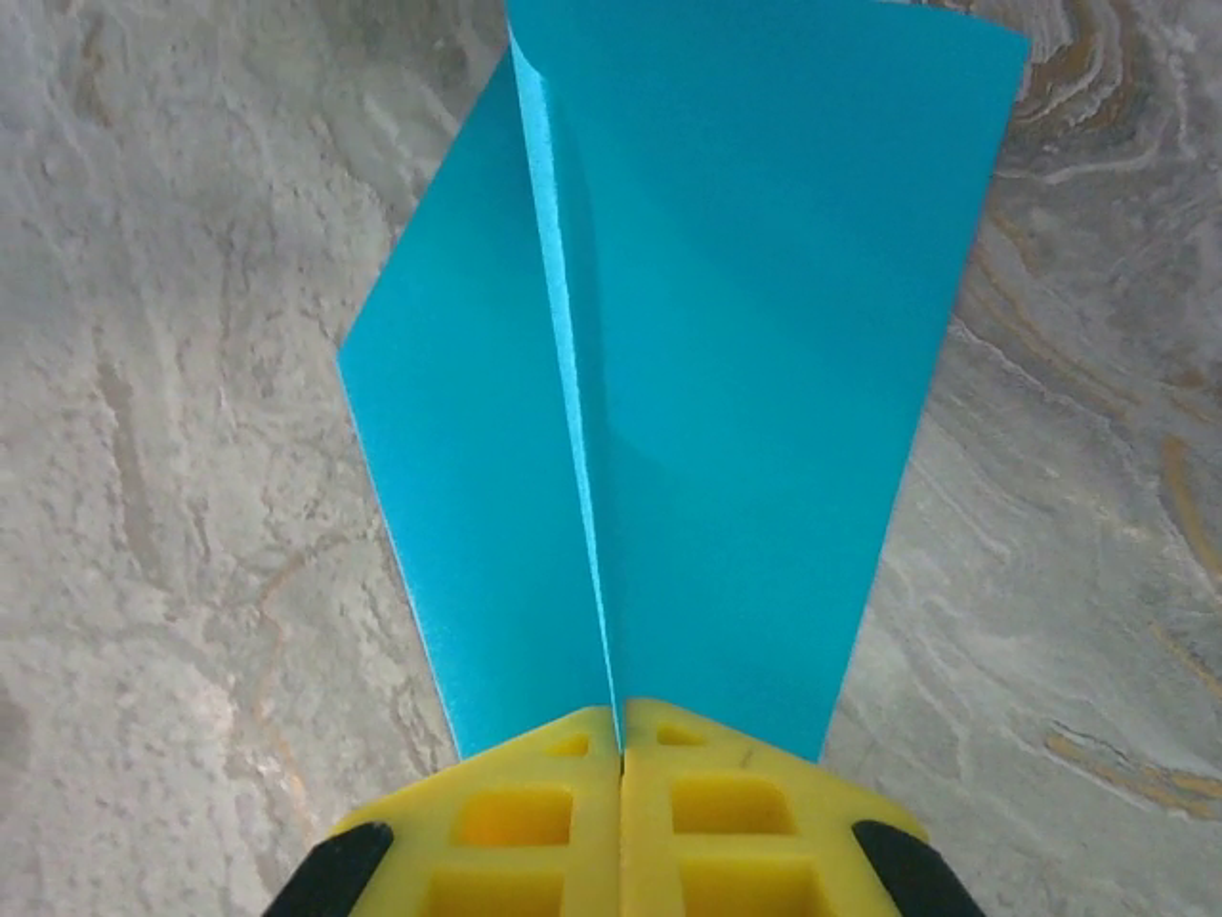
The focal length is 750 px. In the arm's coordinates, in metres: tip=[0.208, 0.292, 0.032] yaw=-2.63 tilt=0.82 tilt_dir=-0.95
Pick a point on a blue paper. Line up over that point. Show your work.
Blue paper: at (749, 218)
Spot straight below the gripper: (635, 742)
Offset right in the picture ≈ 0.024 m
Offset up in the picture ≈ 0.086 m
Picture right, in the arm's axes = (cos(yaw), sin(yaw)) = (cos(-2.63), sin(-2.63)) = (-0.872, -0.490)
Picture up, in the arm's axes = (-sin(yaw), cos(yaw)) = (0.490, -0.872)
Move = offset right × picture right + offset up × picture up = 0.024 × (-0.872, -0.490) + 0.086 × (0.490, -0.872) = (0.021, -0.087) m
Target = tip + move = (0.208, 0.292) + (0.021, -0.087) = (0.229, 0.205) m
Distance to move = √(0.021² + (-0.087)²) = 0.089 m
Lined up to begin with (within 0.02 m)? 0.089 ≥ 0.02, so no
